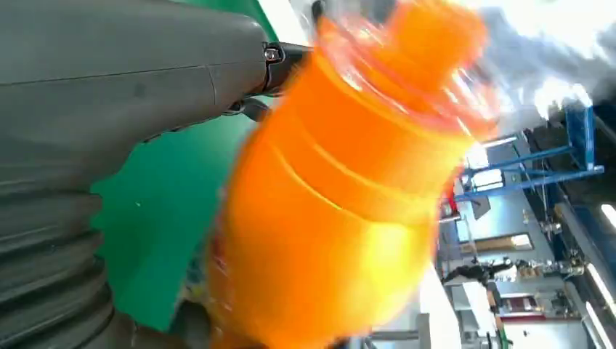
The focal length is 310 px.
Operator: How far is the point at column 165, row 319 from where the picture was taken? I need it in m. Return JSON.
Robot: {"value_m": 0.321}
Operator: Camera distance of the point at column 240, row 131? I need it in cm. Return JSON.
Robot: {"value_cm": 52.9}
